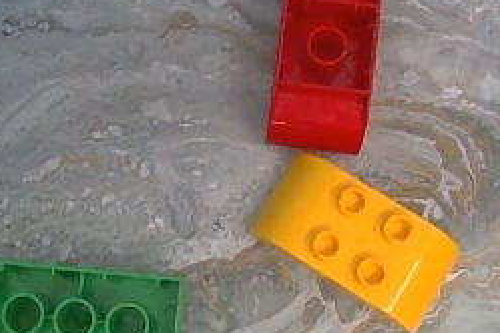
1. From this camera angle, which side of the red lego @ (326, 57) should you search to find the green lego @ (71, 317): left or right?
left
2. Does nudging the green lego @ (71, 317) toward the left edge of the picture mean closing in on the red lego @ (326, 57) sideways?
no
